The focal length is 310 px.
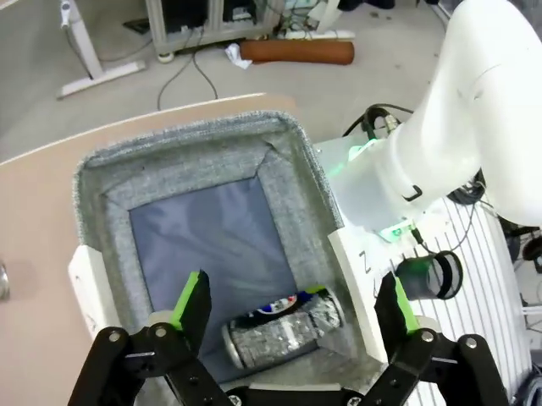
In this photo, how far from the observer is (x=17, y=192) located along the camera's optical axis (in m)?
0.301

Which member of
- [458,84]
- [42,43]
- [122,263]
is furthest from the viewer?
[42,43]

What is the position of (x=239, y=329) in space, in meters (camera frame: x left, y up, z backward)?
(0.030, -0.113, -0.270)

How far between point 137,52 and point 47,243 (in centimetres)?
143.3

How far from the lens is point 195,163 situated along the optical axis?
32.5 cm

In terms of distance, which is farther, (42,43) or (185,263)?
(42,43)

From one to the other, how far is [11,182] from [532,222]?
1.935ft

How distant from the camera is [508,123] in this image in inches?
7.59

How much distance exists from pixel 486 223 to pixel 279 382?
1.956 feet

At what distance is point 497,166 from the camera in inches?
8.36

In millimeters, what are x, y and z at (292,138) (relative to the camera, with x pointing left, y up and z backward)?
(-22, 73, -315)

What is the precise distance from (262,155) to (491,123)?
0.801 ft

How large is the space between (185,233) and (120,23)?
1711 mm

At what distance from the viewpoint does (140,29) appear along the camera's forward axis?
1.400m

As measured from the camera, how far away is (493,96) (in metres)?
0.199

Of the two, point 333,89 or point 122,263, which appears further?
point 333,89

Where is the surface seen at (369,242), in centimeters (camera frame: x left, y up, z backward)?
(-16.8, -5.9, -50.3)

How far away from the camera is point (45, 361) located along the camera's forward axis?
10.09 inches

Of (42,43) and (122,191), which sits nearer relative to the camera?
(122,191)

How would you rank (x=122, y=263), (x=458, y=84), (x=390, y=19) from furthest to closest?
(x=390, y=19)
(x=122, y=263)
(x=458, y=84)

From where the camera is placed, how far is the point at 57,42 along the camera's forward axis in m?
1.312

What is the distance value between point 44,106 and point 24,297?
1415mm

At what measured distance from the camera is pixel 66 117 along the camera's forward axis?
47.72 inches
